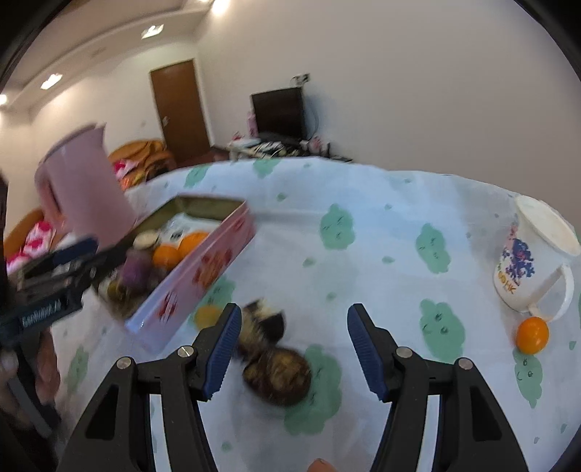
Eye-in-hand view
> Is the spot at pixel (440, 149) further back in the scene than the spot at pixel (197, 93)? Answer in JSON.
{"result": false}
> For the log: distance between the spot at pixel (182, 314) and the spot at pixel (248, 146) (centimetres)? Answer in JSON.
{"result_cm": 215.0}
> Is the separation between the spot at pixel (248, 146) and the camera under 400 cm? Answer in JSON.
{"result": true}
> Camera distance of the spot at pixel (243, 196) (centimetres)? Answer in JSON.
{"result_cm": 31.8}
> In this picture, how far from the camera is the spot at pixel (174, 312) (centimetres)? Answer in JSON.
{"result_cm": 18.2}
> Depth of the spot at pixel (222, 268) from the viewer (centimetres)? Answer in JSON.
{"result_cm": 23.9}
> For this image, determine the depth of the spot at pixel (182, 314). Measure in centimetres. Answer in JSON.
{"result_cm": 19.1}
